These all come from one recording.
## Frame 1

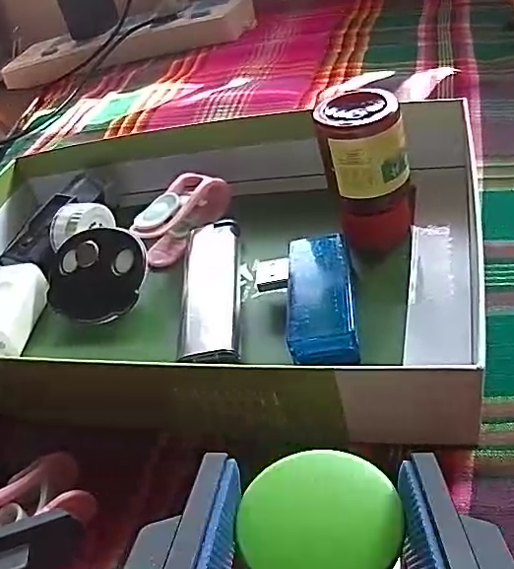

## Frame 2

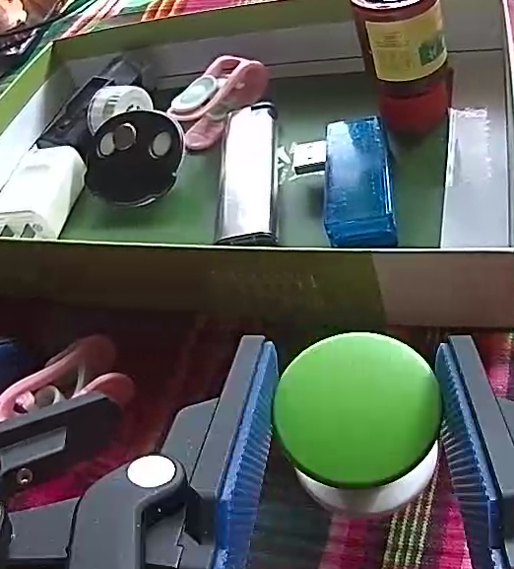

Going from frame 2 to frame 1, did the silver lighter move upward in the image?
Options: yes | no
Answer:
no
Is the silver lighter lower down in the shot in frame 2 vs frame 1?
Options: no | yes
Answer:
no
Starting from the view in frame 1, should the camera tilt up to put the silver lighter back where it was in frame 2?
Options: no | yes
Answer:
no
